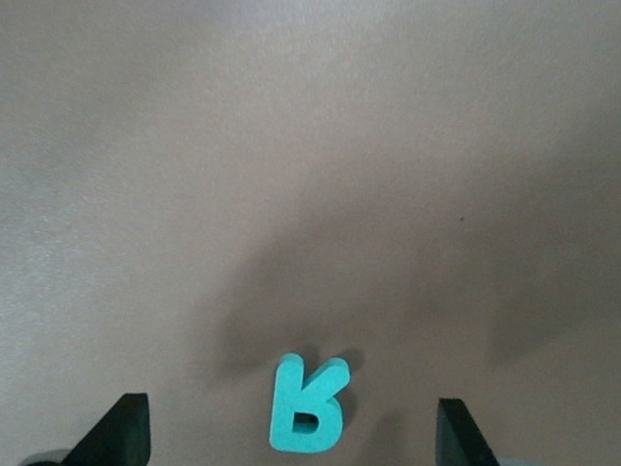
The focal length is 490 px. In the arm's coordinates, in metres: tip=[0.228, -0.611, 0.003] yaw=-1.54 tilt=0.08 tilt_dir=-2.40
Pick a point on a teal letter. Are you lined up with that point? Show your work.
Teal letter: at (307, 406)
Spot straight below the gripper: (293, 413)
Error right in the image ≈ 0.004 m
Error up in the image ≈ 0.002 m
Image right, in the arm's axes = (cos(yaw), sin(yaw)) = (cos(-1.54), sin(-1.54)) = (0.031, -1.000)
Image up, in the arm's axes = (-sin(yaw), cos(yaw)) = (1.000, 0.031)
Move = error right × image right + error up × image up = 0.004 × (0.031, -1.000) + 0.002 × (1.000, 0.031) = (0.002, -0.004) m
Target = tip + move = (0.228, -0.611) + (0.002, -0.004) = (0.230, -0.615) m
Distance to move = √(0.002² + (-0.004)²) = 0.004 m
Lined up (within 0.02 m)? 0.004 < 0.02, so yes
